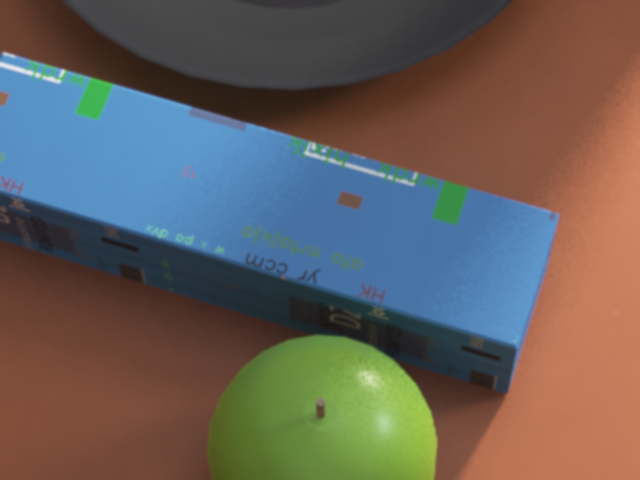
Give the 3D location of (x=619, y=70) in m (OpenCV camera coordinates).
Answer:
(0.102, -0.057, 0.681)

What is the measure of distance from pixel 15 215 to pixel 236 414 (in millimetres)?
109

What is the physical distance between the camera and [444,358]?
622mm

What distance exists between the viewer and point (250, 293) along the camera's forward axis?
2.056 ft

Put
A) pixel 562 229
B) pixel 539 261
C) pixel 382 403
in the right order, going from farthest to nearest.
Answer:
pixel 562 229 > pixel 539 261 > pixel 382 403

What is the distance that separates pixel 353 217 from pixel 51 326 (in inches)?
4.19

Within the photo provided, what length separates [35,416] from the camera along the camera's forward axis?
24.86 inches

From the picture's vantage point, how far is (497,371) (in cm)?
61.7

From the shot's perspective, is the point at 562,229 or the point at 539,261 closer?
the point at 539,261

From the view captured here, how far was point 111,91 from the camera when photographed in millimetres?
634

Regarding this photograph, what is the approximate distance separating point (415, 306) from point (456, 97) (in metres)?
0.103

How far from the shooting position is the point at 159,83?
681mm

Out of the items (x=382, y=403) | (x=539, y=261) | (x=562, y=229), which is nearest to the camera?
(x=382, y=403)

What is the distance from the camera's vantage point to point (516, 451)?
2.049 ft

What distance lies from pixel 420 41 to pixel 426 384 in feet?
0.375

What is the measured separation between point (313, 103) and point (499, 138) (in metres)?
0.064

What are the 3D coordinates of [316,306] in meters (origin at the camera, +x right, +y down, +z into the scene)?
(-0.001, 0.020, 0.618)

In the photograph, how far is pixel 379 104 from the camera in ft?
2.219

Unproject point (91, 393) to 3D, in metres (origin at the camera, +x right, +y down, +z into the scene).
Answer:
(-0.072, 0.048, 0.634)

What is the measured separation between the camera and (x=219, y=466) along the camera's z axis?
577mm

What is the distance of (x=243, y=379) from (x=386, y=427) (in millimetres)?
45

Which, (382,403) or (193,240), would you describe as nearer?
(382,403)

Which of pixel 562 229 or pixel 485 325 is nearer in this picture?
pixel 485 325
